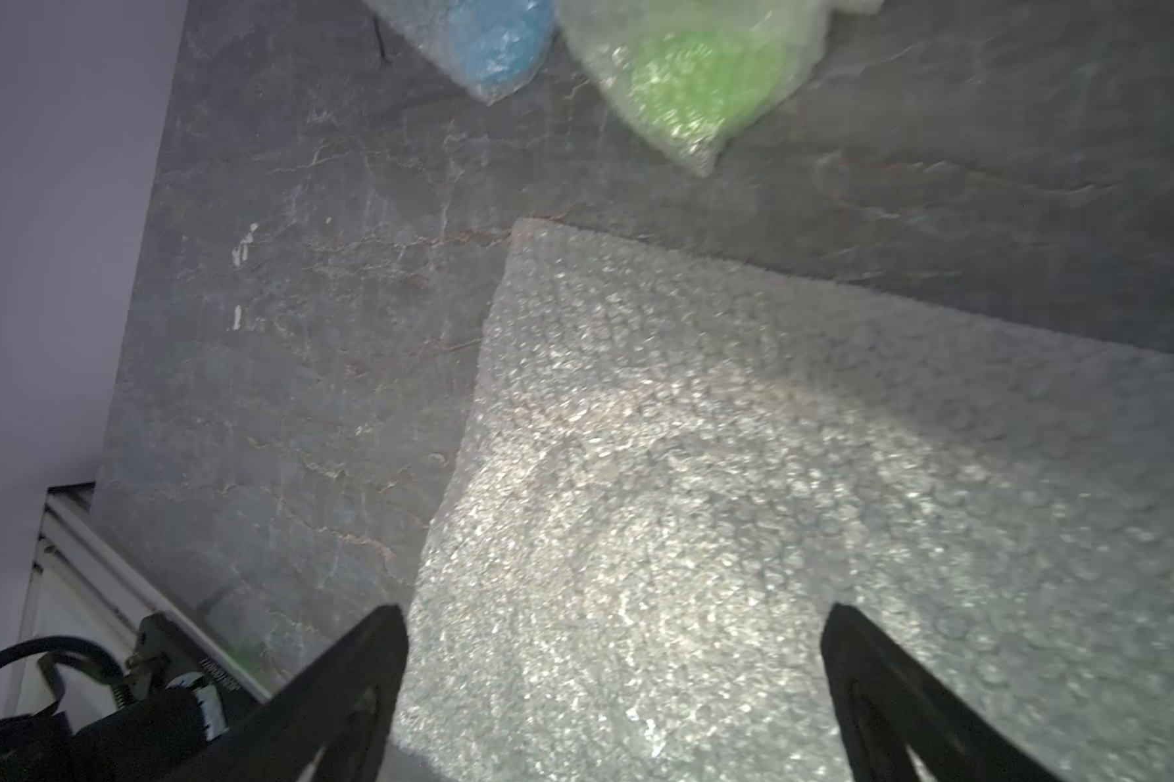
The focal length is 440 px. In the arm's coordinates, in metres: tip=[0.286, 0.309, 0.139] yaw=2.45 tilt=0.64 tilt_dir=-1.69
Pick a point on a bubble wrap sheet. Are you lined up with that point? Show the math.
Bubble wrap sheet: pixel (728, 512)
Where the gripper would land if lowered straight down: (710, 514)
Error right in the picture ≈ 0.009 m
Error up in the picture ≈ 0.002 m
Picture right, in the arm's axes = (cos(yaw), sin(yaw)) = (cos(2.45), sin(2.45)) = (-0.770, 0.638)
Picture up, in the arm's axes = (-sin(yaw), cos(yaw)) = (-0.638, -0.770)
Move = error right * picture right + error up * picture up = 0.009 * (-0.770, 0.638) + 0.002 * (-0.638, -0.770) = (-0.008, 0.004) m
Target = tip + move = (0.286, 0.309) + (-0.008, 0.004) = (0.278, 0.313) m
Length of the move = sqrt((-0.008)^2 + 0.004^2) = 0.009 m
Lined up (within 0.02 m)? 0.009 < 0.02, so yes
